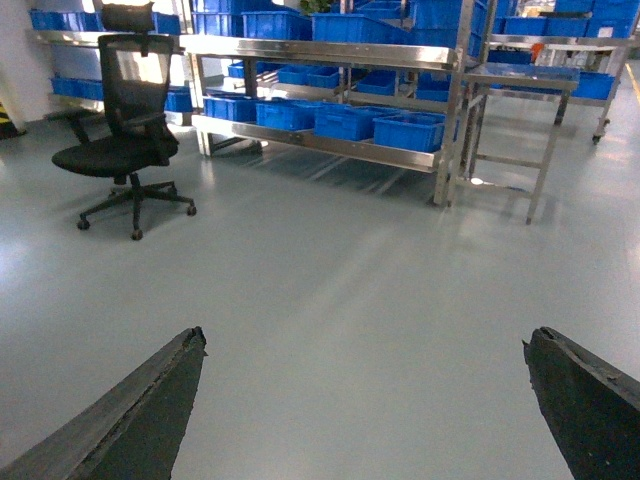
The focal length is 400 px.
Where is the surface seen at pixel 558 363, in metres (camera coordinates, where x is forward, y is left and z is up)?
(0.087, -0.051, -0.025)

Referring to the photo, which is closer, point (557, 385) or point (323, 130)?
point (557, 385)

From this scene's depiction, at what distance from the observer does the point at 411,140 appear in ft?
7.42

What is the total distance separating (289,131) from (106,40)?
1119mm

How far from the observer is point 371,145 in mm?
2368

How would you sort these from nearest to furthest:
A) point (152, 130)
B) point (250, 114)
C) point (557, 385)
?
1. point (557, 385)
2. point (152, 130)
3. point (250, 114)

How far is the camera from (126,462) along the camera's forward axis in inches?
2.70

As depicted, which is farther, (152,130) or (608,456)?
(152,130)

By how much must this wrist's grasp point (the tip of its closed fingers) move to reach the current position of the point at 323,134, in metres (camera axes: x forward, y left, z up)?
(2.464, 0.027, 0.750)

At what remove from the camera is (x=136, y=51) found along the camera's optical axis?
7.100 ft

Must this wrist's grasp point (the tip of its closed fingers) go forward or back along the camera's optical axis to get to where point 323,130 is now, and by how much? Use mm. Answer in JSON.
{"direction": "forward", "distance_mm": 2455}

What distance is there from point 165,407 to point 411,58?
224.8 centimetres

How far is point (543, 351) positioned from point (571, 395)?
0.038 ft

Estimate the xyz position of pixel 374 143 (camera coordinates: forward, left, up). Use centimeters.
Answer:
(239.4, -28.7, 62.5)

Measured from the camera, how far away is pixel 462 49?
201.9 cm

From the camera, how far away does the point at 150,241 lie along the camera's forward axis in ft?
6.90

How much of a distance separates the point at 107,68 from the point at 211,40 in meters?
0.70

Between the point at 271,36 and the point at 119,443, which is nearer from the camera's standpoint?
the point at 119,443

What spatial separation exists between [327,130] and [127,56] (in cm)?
119.0

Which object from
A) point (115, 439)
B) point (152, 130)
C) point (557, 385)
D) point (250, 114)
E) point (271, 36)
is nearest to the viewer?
point (115, 439)

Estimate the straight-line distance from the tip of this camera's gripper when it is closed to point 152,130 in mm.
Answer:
2188

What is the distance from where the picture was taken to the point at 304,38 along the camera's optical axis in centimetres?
247.2

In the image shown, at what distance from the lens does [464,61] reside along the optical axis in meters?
2.06

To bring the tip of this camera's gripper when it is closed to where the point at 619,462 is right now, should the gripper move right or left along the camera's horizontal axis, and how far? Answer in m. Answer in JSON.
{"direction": "right", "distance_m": 0.044}

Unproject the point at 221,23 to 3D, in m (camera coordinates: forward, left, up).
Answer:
(2.552, 0.668, 1.437)

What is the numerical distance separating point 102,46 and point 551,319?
2.62 metres

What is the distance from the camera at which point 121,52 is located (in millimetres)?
2194
